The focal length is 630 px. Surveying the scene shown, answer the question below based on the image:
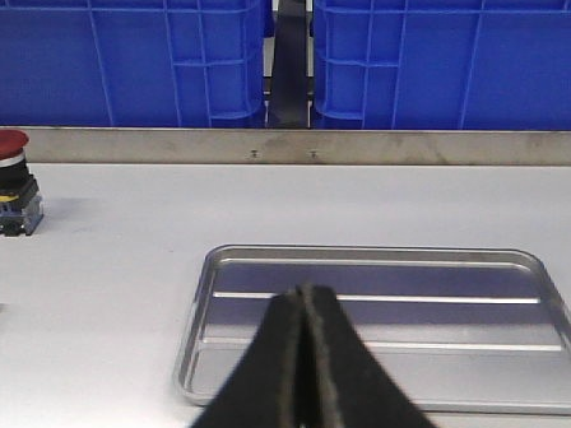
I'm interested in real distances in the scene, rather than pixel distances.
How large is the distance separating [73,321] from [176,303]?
65mm

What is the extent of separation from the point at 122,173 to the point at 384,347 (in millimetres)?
313

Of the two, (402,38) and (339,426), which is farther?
(402,38)

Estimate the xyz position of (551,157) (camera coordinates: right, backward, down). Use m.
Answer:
(0.249, -0.587, -0.053)

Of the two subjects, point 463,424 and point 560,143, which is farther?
point 560,143

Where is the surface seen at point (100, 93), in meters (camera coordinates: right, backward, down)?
(-0.172, -0.578, -0.112)

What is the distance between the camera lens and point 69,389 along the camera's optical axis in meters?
0.361

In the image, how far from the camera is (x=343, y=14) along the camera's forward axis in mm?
521

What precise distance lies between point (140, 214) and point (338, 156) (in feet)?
0.633

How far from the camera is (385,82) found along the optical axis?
0.561 metres

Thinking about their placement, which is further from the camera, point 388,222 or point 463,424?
point 388,222

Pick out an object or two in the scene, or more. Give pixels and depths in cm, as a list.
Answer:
- button [7, 182]: 47.8 cm
- tray [462, 321]: 40.3 cm

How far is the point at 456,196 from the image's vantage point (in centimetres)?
54.4

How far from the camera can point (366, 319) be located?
0.406 meters

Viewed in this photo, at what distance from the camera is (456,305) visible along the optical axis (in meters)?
0.418

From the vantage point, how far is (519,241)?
0.484 m

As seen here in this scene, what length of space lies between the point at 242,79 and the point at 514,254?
27.6 centimetres

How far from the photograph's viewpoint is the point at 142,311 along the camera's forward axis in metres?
0.417
